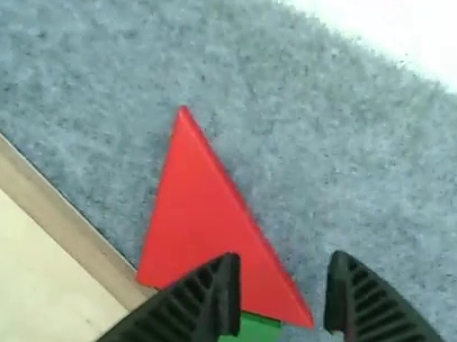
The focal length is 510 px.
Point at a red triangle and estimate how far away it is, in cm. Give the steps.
Position in the image: (204, 218)
Edge pixels: (140, 282), (251, 214)
Size in pixels = √((251 - 140)² + (282 - 214)²) = 130 px
Physical size ≈ 4.8 cm
Depth = focal length × physical size / size in pixels = 510 × 4.8 / 130 = 18.8 cm
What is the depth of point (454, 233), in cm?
18.5
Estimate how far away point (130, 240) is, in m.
0.189
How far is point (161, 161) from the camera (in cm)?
17.6
